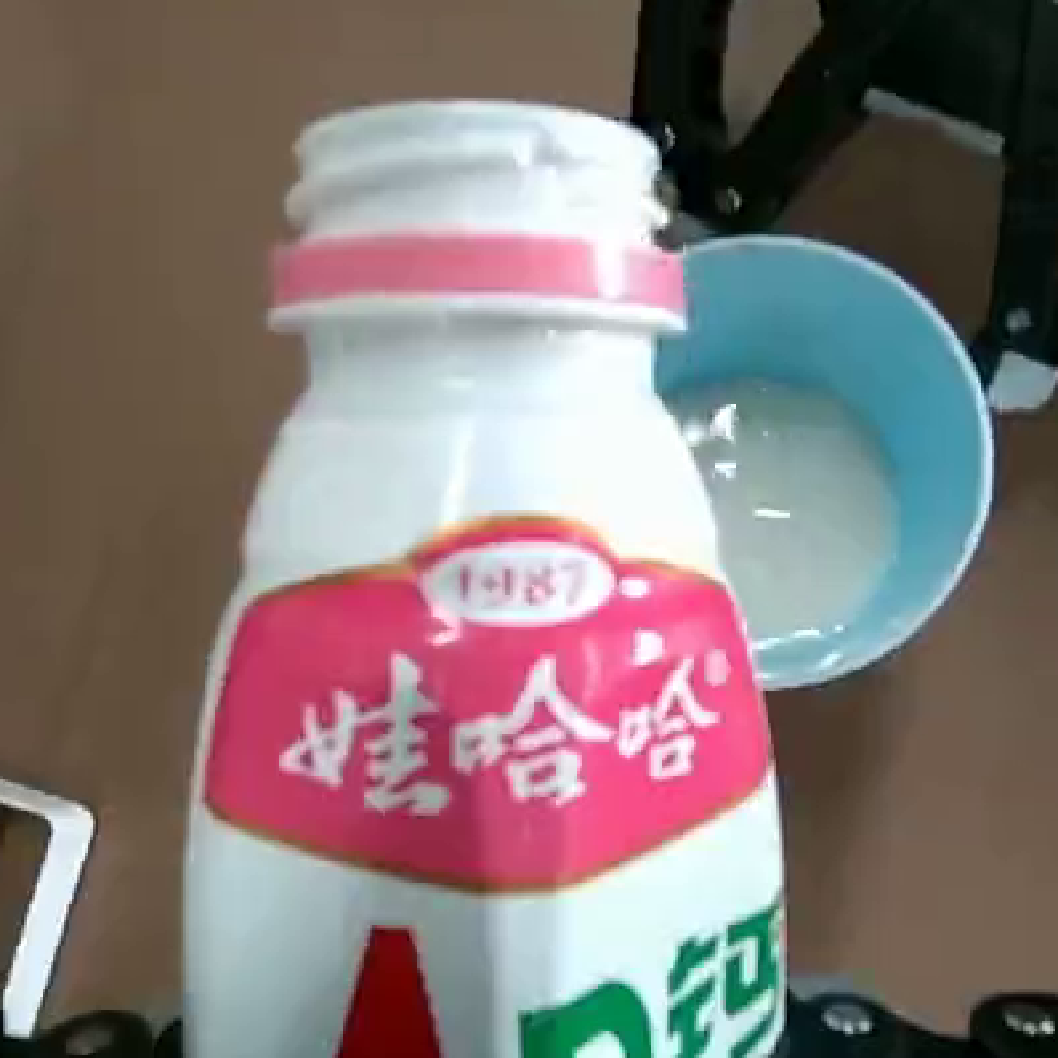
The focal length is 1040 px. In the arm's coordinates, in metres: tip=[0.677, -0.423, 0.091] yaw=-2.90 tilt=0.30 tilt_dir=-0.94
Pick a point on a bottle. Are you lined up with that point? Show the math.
Bottle: at (490, 804)
Going straight down, the gripper lands at: (620, 848)
Offset right in the picture ≈ 0.010 m (measured parallel to the ground, though from here the point appears left of the landing spot)
Offset up in the picture ≈ 0.020 m
Picture right, in the arm's axes = (cos(yaw), sin(yaw)) = (cos(-2.90), sin(-2.90)) = (-0.971, -0.239)
Picture up, in the arm's axes = (-sin(yaw), cos(yaw)) = (0.239, -0.971)
Move = offset right × picture right + offset up × picture up = 0.010 × (-0.971, -0.239) + 0.020 × (0.239, -0.971) = (-0.005, -0.022) m
Goal = tip + move = (0.677, -0.423) + (-0.005, -0.022) = (0.672, -0.445) m
Distance to move = √((-0.005)² + (-0.022)²) = 0.023 m
Lined up (within 0.02 m)? 0.023 ≥ 0.02, so no
